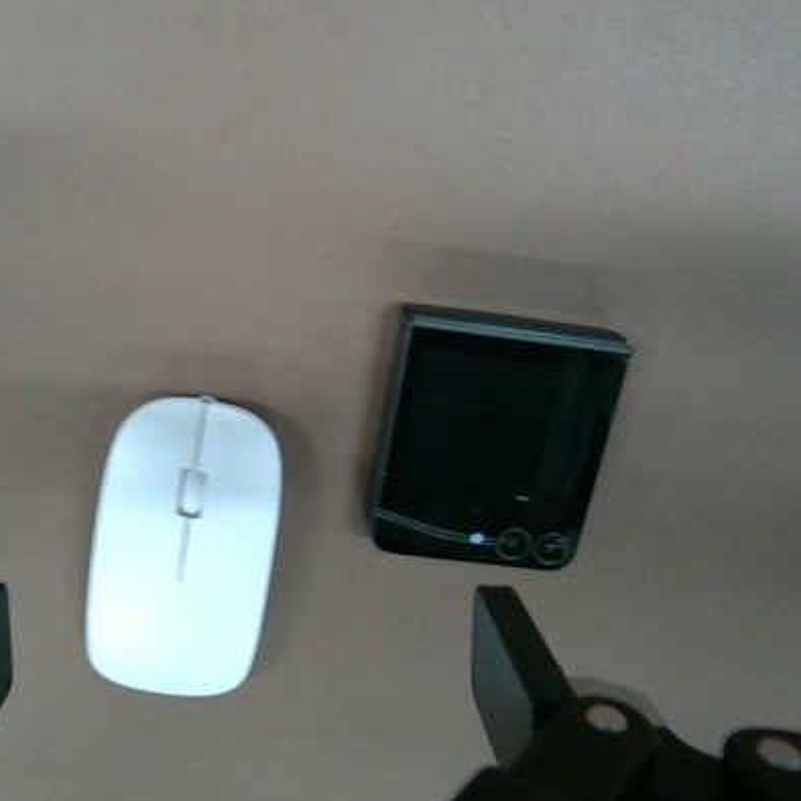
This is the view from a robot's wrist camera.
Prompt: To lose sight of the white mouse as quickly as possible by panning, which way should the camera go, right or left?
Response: right

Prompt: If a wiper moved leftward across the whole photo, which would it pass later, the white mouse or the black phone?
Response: the white mouse

